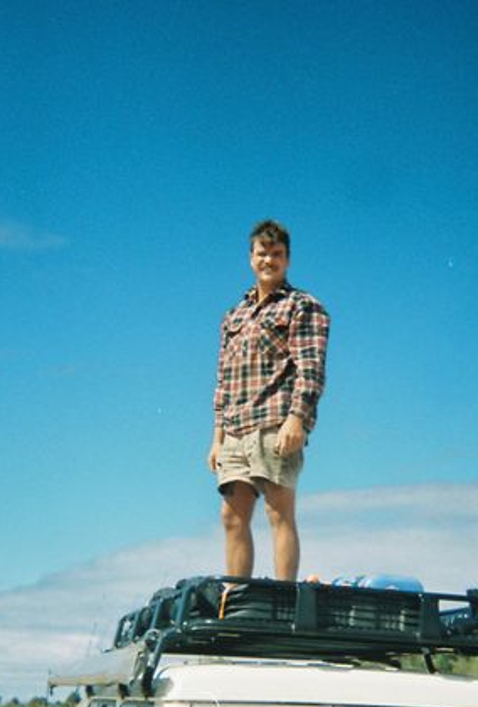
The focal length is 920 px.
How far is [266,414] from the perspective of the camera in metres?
5.19

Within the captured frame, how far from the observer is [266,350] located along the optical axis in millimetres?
5346

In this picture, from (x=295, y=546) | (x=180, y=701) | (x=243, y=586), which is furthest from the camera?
(x=295, y=546)

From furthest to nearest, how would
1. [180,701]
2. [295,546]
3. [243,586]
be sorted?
[295,546]
[243,586]
[180,701]

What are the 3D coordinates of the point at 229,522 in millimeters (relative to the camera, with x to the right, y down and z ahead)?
(-53, 977, 5240)

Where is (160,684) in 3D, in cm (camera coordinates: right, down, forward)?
(-28, 118, 321)

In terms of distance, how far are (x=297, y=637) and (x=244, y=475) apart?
1.74 metres

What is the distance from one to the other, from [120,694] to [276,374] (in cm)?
224

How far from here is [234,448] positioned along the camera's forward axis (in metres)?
5.31

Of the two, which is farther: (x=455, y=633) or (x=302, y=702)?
(x=455, y=633)

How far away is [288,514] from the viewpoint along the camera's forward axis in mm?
5053

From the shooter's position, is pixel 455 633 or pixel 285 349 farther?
pixel 285 349

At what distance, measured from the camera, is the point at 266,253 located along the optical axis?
18.3 feet

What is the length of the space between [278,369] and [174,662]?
2.05 meters

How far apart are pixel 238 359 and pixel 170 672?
252cm

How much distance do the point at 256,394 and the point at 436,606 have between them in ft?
6.27

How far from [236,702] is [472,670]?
9798 mm

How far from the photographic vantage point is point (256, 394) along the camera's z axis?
17.3 feet

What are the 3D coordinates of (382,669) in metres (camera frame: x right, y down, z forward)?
(0.60, 1.32, 3.71)

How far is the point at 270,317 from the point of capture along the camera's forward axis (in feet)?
17.6

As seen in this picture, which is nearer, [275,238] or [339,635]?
[339,635]

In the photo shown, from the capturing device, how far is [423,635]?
3660 millimetres

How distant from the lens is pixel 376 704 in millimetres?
3208
